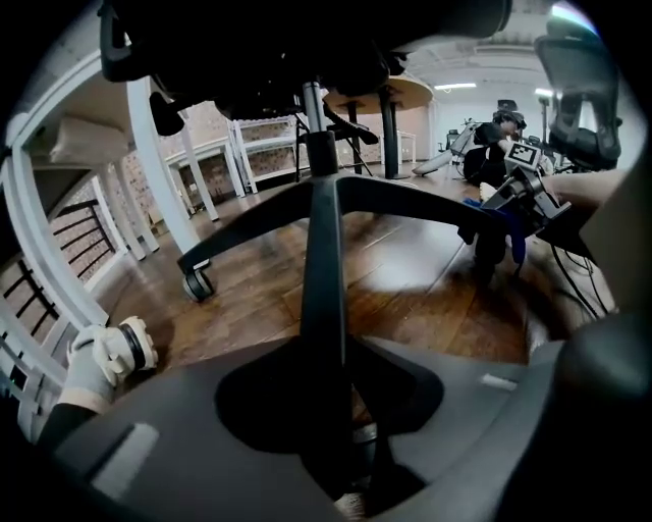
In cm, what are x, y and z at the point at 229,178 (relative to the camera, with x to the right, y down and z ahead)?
(-144.2, -121.8, 192.6)

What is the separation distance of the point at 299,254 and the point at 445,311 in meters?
0.31

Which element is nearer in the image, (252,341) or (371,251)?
(252,341)

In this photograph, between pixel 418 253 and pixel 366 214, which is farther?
pixel 366 214

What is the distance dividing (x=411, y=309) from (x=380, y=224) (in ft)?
0.98

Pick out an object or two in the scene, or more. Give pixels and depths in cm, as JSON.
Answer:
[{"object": "caster", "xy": [197, 283], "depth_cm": 25.6}]

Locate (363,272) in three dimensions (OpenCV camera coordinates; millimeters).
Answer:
(69, 24, 281)

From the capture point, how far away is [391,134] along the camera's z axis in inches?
38.02

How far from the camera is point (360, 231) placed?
0.42m

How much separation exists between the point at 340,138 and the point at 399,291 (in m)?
1.25

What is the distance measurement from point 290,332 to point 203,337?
161mm

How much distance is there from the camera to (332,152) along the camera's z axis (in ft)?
0.73

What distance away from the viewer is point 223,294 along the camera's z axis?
0.29m

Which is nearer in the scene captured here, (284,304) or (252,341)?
(252,341)

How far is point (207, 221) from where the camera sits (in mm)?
986

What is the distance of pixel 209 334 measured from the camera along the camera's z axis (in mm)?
207

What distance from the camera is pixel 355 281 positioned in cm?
26.4

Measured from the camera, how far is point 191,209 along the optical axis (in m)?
1.72
